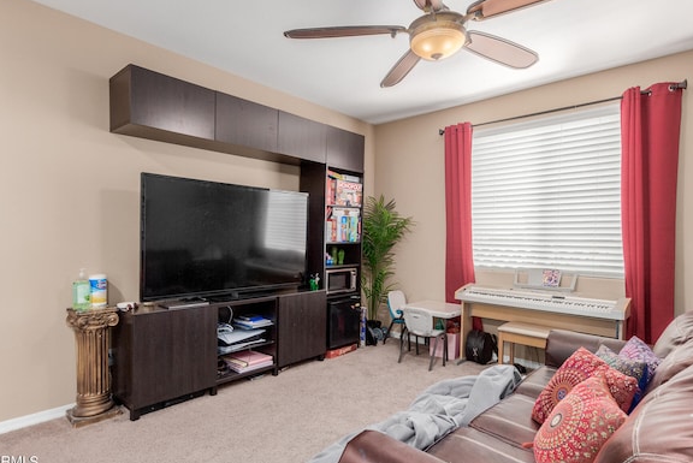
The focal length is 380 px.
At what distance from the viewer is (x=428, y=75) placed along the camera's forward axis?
3472mm

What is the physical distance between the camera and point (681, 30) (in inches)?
107

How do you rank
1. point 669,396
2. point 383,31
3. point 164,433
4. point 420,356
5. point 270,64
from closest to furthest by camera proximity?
1. point 669,396
2. point 383,31
3. point 164,433
4. point 270,64
5. point 420,356

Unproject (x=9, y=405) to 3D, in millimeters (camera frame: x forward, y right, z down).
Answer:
(2371, -2156, 1113)

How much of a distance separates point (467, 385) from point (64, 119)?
3193mm

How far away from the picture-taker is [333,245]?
4.36m

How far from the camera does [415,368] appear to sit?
3.63m

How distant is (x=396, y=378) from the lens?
3.38 metres

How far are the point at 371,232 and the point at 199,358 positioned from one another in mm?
2462

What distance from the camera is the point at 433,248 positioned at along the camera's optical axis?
176 inches

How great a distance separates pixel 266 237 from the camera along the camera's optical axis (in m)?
3.47

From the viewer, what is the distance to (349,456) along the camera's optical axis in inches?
46.6

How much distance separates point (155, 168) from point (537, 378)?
3.12m

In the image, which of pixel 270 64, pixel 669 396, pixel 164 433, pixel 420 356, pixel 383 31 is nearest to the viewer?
pixel 669 396

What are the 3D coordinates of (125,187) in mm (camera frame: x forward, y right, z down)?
(2871, -1708, -345)

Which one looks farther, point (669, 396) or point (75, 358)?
point (75, 358)

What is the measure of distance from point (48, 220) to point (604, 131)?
4.44m

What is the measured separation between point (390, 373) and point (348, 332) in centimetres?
77

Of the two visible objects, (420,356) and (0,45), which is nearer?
(0,45)

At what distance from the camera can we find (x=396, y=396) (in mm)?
2994

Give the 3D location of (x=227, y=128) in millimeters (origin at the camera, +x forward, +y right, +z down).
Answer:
(3113, -991, -864)

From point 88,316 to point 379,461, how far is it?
223 cm
